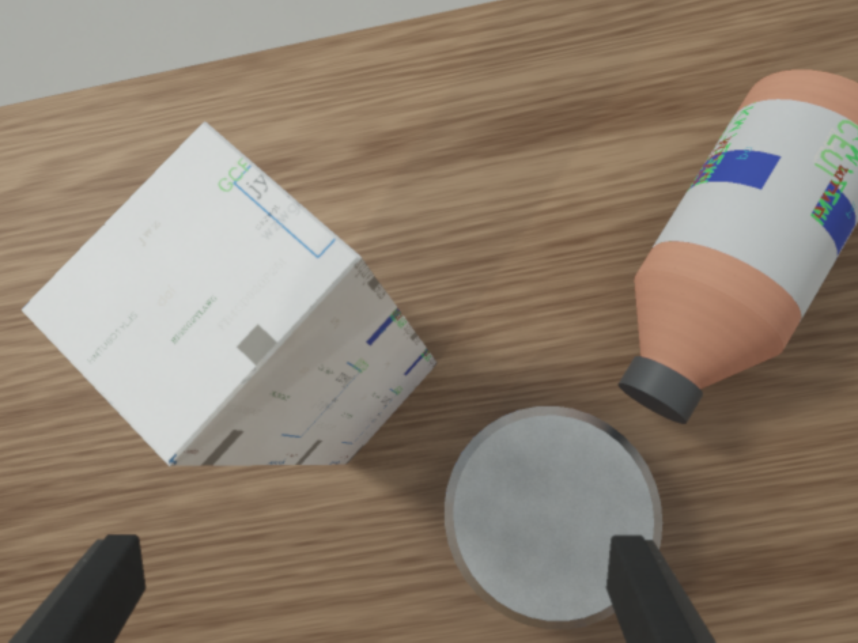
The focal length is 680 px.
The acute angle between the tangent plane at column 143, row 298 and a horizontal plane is 0 deg.
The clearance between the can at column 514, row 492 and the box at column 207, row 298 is 37 mm.
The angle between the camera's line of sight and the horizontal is 77 deg.
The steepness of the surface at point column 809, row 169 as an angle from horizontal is 3 deg.
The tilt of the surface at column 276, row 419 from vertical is 0 deg.
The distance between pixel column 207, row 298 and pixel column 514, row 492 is 158 mm.
